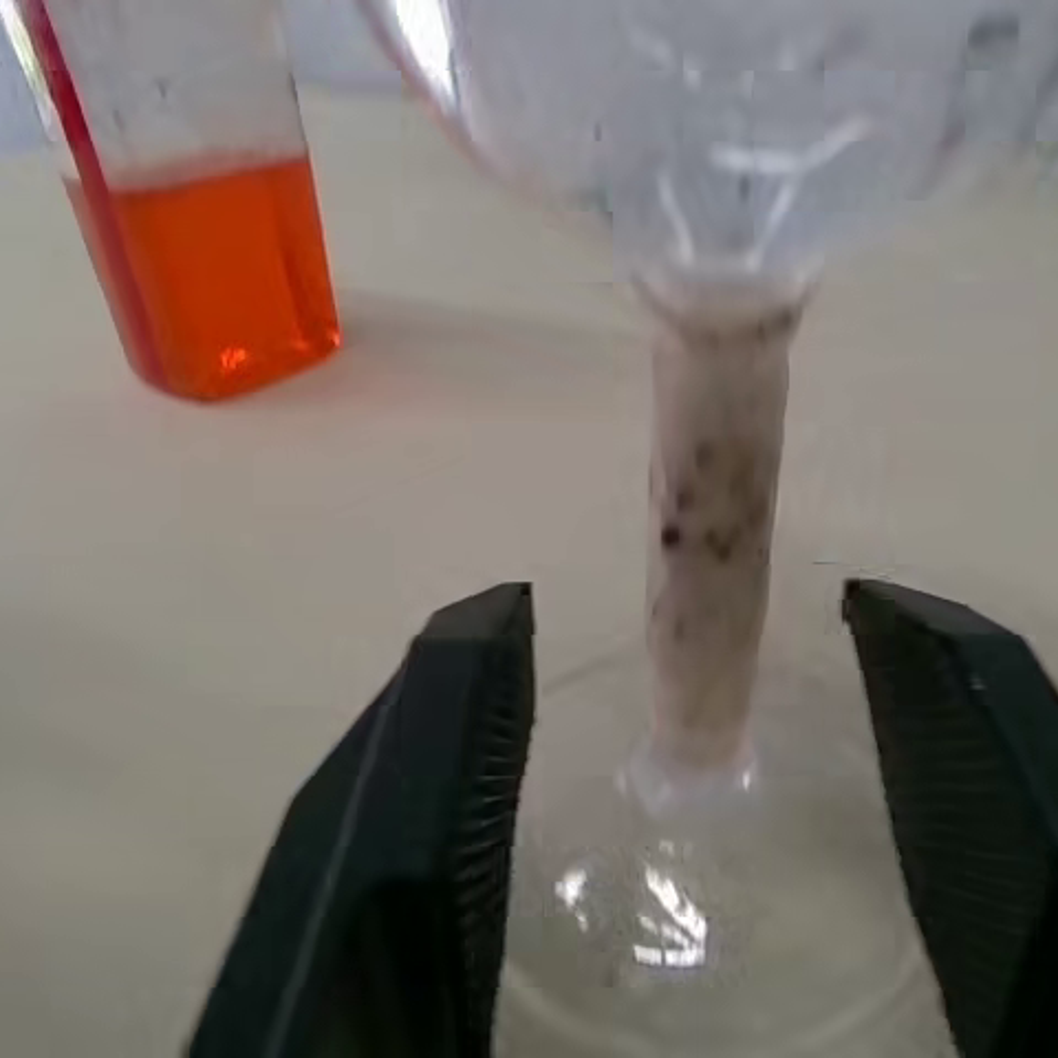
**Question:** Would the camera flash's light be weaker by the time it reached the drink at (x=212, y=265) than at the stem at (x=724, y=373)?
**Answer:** Yes

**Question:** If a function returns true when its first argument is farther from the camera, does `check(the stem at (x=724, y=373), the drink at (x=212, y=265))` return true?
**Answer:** No

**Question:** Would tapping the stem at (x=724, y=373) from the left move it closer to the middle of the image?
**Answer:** No

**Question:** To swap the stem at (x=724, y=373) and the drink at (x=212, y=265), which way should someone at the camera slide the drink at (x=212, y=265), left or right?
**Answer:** Right

